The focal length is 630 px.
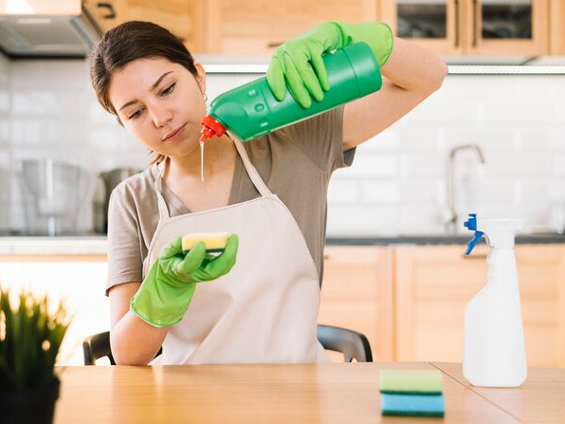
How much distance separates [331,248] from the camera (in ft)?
7.83

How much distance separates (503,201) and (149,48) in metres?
2.14

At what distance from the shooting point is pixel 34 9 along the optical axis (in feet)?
7.36

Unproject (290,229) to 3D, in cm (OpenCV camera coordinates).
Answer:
(2, 3, 125)

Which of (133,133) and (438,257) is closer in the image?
(133,133)

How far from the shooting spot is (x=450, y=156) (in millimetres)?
2904

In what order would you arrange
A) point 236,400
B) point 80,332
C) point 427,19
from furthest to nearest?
1. point 427,19
2. point 80,332
3. point 236,400

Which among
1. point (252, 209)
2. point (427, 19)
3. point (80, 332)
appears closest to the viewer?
point (252, 209)

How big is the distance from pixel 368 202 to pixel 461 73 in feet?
2.40

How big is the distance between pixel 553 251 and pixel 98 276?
1.71 metres

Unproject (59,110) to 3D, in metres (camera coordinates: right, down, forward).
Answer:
(-1.01, -0.46, 2.84)

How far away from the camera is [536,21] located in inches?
108

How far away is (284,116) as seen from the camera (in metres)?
0.94

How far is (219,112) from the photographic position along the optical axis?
911mm

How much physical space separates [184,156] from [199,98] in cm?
15

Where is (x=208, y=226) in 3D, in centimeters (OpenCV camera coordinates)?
(-15, 3, 123)

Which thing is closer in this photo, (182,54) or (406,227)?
(182,54)

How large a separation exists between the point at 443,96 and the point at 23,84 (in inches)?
75.6

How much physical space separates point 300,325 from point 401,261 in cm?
125

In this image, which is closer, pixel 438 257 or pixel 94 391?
pixel 94 391

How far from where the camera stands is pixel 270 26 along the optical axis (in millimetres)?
2682

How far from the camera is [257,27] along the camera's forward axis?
106 inches

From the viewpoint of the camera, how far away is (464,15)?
2.71 meters
